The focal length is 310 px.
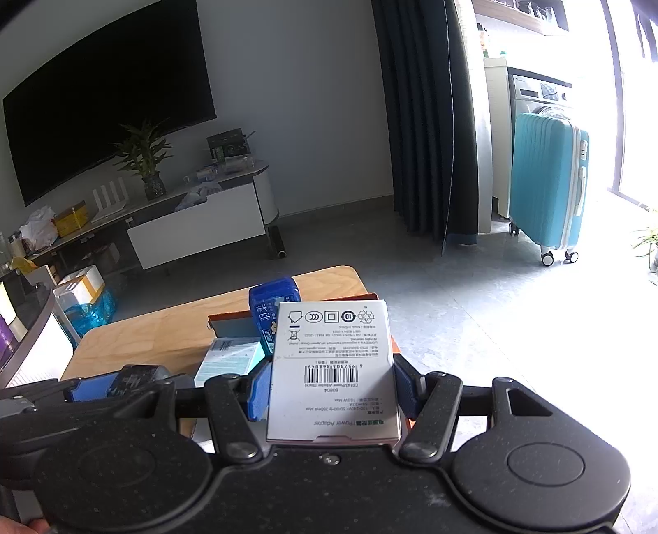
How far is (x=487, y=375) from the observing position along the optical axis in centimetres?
71.8

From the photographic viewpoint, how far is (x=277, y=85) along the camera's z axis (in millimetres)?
1256

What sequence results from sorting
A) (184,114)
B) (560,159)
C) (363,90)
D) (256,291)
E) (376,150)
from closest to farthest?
(256,291), (560,159), (184,114), (363,90), (376,150)

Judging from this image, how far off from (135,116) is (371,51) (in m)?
1.235

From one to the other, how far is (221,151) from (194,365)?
128.3cm

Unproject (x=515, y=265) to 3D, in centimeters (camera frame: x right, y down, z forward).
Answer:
(75.5, -10.2, 110.0)

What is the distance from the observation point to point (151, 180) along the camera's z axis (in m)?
1.177

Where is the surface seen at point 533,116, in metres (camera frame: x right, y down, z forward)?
(0.820, -0.706, 0.901)

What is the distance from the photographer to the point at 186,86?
3.657 ft

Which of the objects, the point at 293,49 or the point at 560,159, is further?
the point at 293,49

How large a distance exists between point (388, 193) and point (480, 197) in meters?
0.615

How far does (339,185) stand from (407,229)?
0.456 metres

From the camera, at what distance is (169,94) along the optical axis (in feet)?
3.645

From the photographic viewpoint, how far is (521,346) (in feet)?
2.525

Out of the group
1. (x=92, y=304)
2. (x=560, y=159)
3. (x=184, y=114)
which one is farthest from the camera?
(x=184, y=114)

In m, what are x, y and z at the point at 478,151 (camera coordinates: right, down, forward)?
(0.585, -0.554, 1.044)

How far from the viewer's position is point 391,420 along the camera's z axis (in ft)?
0.350

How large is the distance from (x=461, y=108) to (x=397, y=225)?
0.703 meters

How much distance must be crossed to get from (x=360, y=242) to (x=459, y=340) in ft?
2.400

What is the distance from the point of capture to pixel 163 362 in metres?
0.390

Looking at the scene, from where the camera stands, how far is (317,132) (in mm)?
1428

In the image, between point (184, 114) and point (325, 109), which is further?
point (325, 109)

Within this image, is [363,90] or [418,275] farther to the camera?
[363,90]
